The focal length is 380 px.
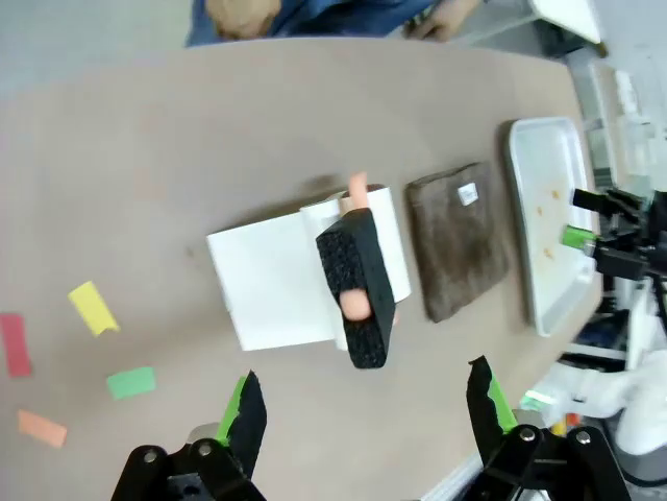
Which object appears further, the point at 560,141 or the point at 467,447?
the point at 560,141

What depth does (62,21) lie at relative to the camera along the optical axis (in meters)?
0.816

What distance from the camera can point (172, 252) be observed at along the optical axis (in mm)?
280

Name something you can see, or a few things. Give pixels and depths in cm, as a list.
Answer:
- scraps (130,383): 26.0 cm
- roller (360,276): 19.4 cm

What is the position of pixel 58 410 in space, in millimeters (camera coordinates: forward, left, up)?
(225, 216, -122)

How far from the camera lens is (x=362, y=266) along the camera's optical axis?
195 millimetres

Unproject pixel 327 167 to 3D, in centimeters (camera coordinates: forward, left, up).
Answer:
(35.5, 0.5, 8.5)

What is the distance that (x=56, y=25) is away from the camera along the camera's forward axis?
80.8cm

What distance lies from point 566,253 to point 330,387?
1.846 feet

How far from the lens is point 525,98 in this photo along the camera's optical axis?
22.10 inches

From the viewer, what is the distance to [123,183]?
257mm

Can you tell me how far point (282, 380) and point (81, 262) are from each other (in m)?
0.203

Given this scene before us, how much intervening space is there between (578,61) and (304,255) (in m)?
3.423

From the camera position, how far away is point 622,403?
0.641 metres

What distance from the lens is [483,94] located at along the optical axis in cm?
49.2

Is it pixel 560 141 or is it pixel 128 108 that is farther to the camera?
pixel 560 141

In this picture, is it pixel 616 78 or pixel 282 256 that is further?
pixel 616 78

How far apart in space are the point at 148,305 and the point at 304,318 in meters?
0.124
